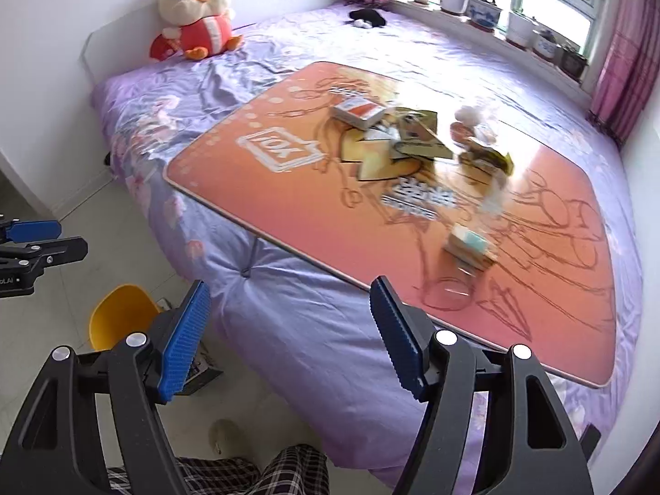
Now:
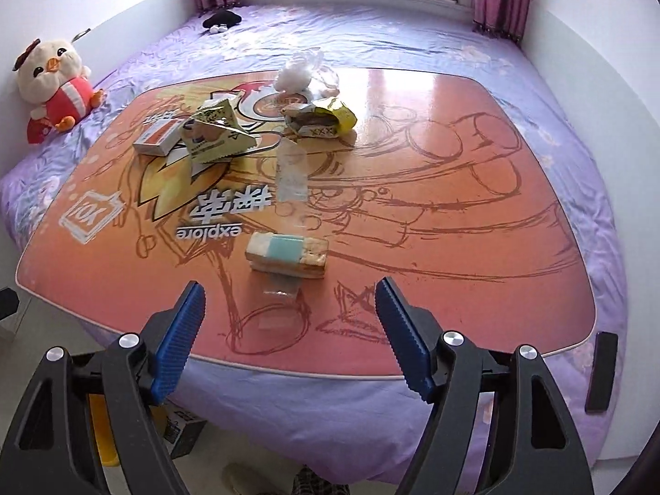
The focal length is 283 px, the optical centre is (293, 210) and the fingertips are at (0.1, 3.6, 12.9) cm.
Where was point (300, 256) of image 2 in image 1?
[484, 251]
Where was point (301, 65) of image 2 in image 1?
[480, 108]
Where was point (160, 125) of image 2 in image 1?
[362, 102]
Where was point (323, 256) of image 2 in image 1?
[495, 256]
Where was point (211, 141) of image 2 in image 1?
[422, 140]
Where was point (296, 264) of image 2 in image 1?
[481, 255]
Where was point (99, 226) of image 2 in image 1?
[295, 163]
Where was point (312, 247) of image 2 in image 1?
[490, 248]
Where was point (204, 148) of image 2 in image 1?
[414, 143]
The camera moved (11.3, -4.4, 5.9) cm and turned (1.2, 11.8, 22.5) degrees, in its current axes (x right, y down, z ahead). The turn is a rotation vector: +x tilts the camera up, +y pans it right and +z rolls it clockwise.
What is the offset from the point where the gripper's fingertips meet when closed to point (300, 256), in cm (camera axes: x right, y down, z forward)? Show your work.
Match in image 1: (484, 251)
Lens distortion: too large to triangulate
Estimated depth ≈ 16.2 cm
Right of the camera = (x − centre x) × depth / focal length = (300 − 293) × 16.2 / 283 = 0.4 cm
Down from the camera = (y − centre y) × depth / focal length = (256 − 210) × 16.2 / 283 = 2.6 cm
From the fingertips = (right, down, depth) − fingertips = (0.4, 2.6, 16.2) − (0.1, 3.6, 12.9) = (0.3, -1.0, 3.3) cm
Between the fingers? no
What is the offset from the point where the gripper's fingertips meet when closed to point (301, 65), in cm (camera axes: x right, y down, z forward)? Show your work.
Match in image 1: (480, 108)
Lens distortion: too large to triangulate
Estimated depth ≈ 30.0 cm
Right of the camera ≈ 0.9 cm
Down from the camera ≈ -16.9 cm
From the fingertips = (right, down, depth) − fingertips = (0.9, -16.9, 30.0) − (0.1, 3.6, 12.9) = (0.8, -20.5, 17.1) cm
Between the fingers? no
